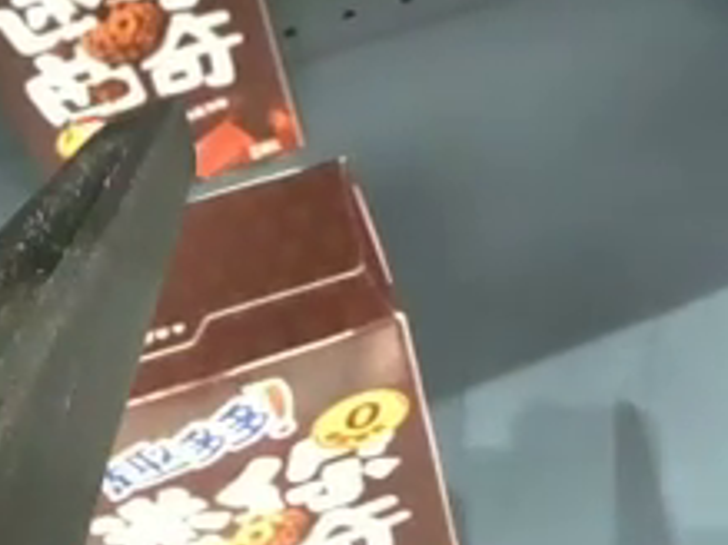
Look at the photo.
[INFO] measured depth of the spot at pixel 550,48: 0.437 metres
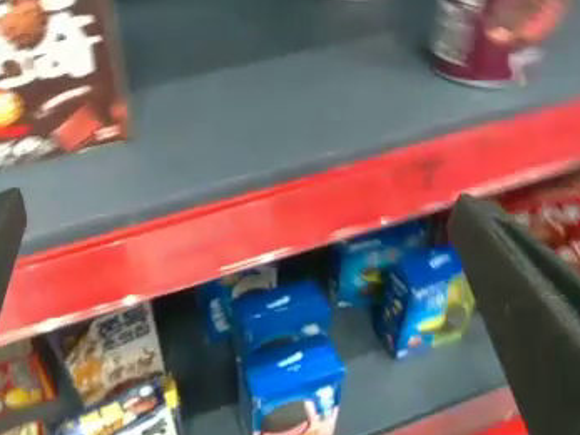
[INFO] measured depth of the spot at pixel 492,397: 0.717 metres
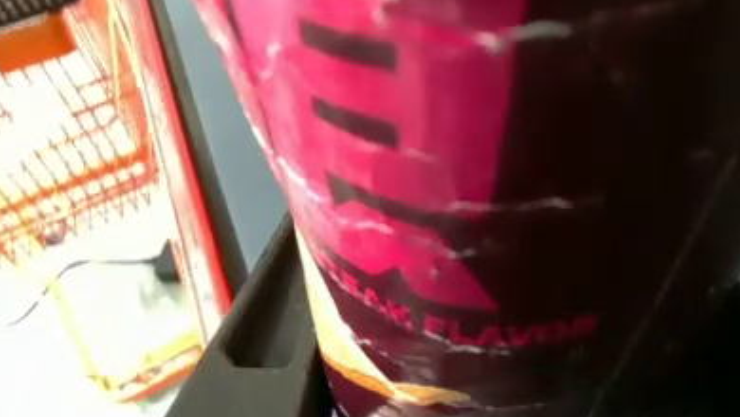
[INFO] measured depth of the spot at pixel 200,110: 0.337 metres
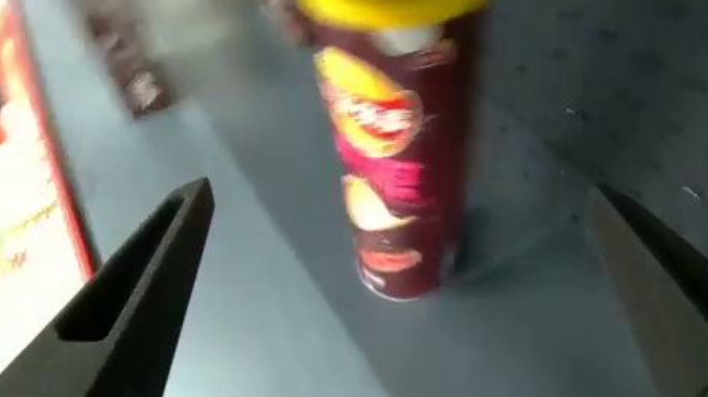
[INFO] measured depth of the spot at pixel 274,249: 0.366 metres
